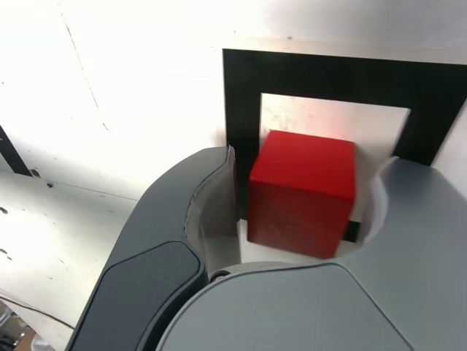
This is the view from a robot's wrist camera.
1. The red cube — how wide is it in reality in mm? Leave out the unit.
39
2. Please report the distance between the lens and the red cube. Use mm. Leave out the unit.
108
